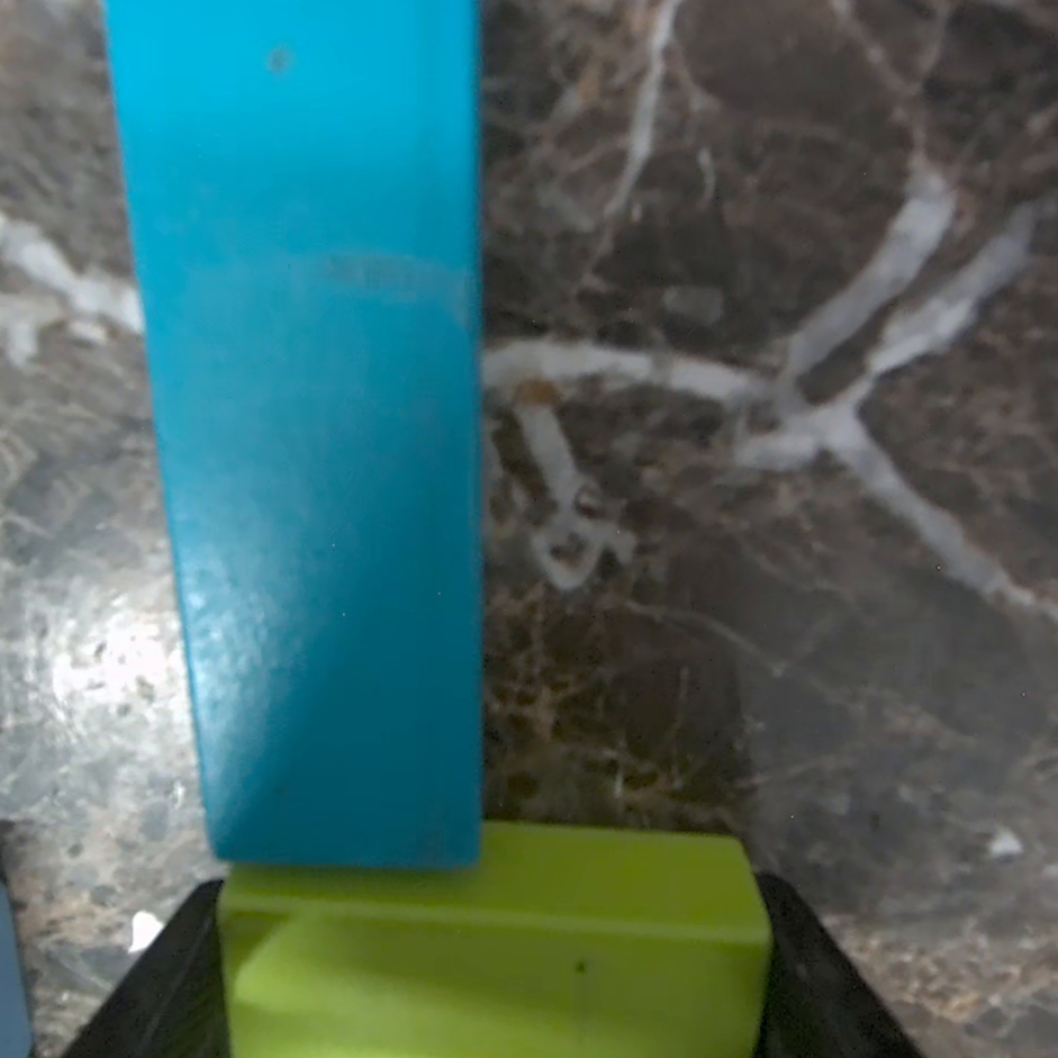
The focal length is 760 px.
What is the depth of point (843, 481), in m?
0.083
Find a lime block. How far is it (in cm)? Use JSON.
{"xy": [495, 1003], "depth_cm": 8.1}
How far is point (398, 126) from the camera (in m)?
0.060
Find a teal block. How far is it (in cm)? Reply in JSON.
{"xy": [310, 313], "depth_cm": 6.4}
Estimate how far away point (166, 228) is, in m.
0.063
